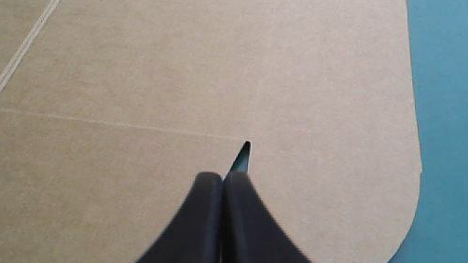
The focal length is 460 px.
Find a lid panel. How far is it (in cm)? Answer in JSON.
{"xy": [246, 21], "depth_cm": 35.5}
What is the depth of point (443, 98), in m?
0.30
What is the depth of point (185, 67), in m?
0.33
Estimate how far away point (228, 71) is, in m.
0.32
